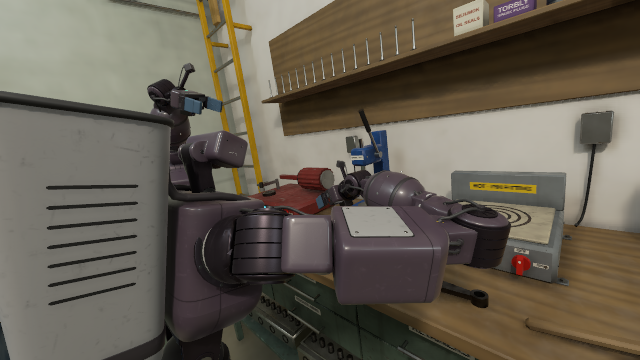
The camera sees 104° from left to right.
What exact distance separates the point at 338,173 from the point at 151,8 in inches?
79.16

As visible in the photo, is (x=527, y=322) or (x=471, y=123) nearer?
(x=527, y=322)

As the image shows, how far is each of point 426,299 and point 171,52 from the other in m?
2.579

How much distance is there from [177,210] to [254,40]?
1.973 m

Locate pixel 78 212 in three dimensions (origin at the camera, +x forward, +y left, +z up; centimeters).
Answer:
(31.7, 30.5, -4.1)

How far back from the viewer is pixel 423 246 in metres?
0.337

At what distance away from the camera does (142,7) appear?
1969 mm

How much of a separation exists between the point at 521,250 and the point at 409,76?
2.863 ft

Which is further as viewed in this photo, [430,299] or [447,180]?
[447,180]

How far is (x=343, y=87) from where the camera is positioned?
4.865 ft

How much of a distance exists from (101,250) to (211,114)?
228.0 centimetres

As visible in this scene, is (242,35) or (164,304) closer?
(164,304)

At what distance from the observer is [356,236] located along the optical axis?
34.7cm

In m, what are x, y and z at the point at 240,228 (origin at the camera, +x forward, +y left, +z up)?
(0.387, 0.123, -0.075)

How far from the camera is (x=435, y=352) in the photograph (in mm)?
653

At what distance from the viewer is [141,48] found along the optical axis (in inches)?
77.84

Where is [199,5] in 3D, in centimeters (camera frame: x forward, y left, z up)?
(208.3, 100.0, 144.8)

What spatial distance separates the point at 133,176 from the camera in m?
0.350

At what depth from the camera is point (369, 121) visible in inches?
55.64

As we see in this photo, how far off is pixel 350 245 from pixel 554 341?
0.506 metres

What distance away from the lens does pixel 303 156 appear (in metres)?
1.909

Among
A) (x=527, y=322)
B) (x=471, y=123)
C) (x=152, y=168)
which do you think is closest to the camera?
(x=152, y=168)

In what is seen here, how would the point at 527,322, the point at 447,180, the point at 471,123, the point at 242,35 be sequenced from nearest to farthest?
the point at 527,322
the point at 471,123
the point at 447,180
the point at 242,35
